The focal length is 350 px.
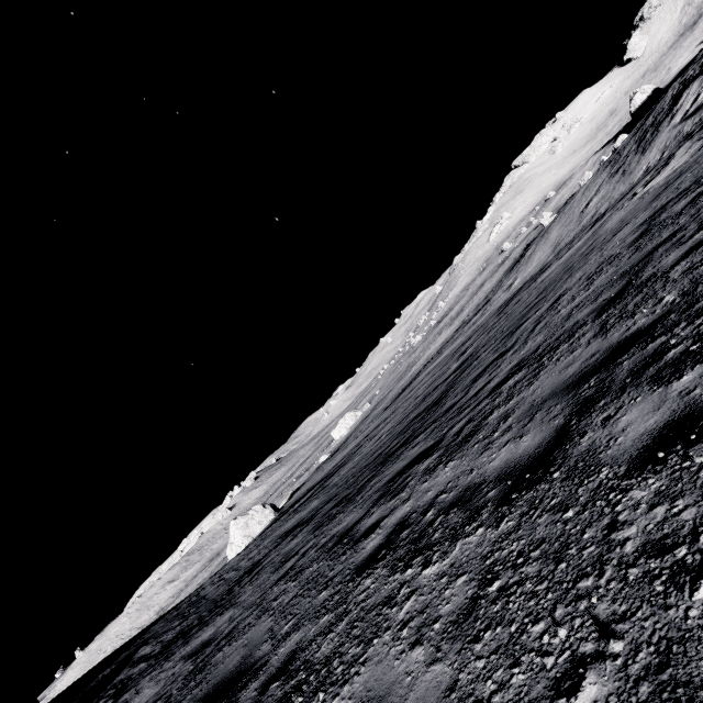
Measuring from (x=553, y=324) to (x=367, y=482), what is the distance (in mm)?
5679

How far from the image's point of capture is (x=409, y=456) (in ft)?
24.8

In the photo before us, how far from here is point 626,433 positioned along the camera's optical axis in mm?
2375

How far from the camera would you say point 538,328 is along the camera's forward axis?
322 inches

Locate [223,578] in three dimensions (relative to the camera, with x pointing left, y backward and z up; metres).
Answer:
(5.39, -14.81, -9.56)

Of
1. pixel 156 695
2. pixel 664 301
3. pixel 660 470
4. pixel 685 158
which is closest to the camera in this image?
pixel 660 470

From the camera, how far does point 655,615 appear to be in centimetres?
130

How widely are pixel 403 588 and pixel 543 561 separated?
4.59 ft

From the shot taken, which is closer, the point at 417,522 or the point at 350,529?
the point at 417,522

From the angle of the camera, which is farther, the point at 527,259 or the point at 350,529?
the point at 527,259

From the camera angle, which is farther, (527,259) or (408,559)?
(527,259)

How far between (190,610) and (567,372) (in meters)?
15.9

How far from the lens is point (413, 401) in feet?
61.5

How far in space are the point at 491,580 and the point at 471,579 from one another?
199 mm

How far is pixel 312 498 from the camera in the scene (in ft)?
58.1

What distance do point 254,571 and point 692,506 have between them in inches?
480

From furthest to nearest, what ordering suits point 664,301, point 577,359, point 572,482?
point 577,359
point 664,301
point 572,482

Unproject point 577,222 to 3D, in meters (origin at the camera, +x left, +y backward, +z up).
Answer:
(-16.66, -25.94, 9.52)

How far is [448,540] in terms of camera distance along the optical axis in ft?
9.91

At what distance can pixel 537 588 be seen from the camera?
6.03 ft

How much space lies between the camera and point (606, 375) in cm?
340

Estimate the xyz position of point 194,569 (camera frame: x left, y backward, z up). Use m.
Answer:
(35.35, -79.38, -49.24)

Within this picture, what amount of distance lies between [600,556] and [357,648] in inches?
77.8
